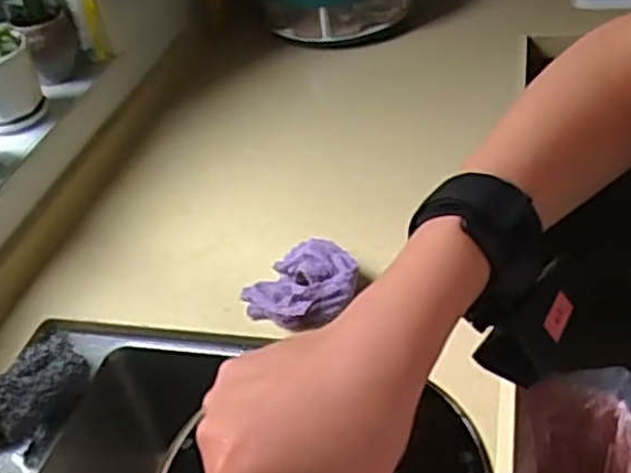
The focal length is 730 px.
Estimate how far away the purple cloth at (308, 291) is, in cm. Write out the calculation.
Edges: (255, 320), (342, 247)
Actual size ~ 12.6 cm
Size in the image = sqrt((342 - 255)**2 + (320 - 247)**2) = 114 px
Depth = focal length * actual size / size in the image = 730 * 12.6 / 114 = 80.7 cm
